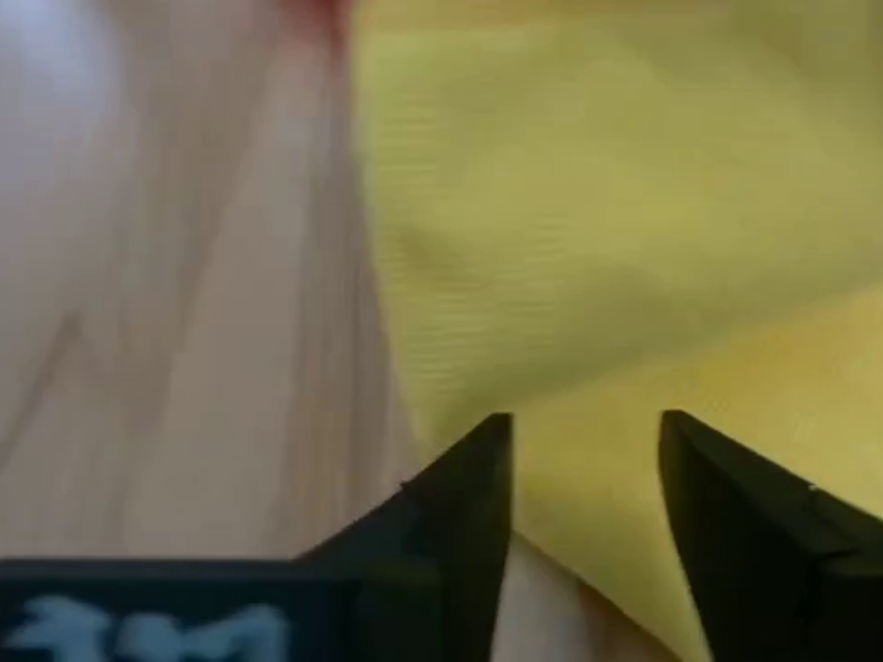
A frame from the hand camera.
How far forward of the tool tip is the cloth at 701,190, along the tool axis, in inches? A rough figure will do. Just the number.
3
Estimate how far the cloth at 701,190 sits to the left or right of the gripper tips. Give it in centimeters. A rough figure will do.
4 right
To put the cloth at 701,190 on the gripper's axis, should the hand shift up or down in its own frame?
up
